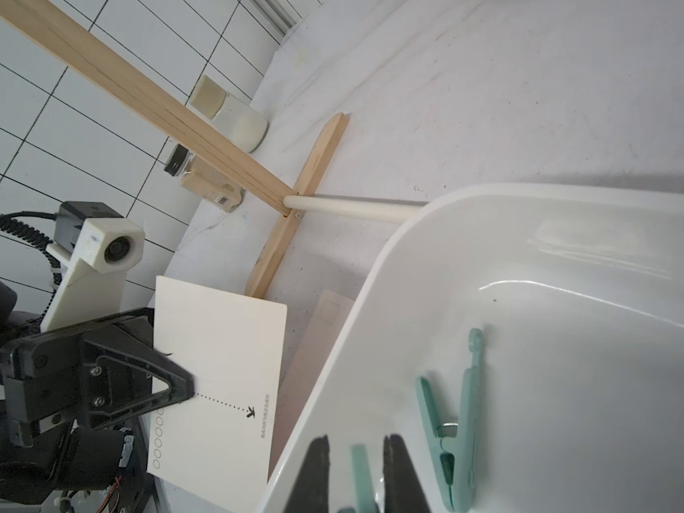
In this image, the teal clothespin located at column 451, row 438 sits on the gripper's right.
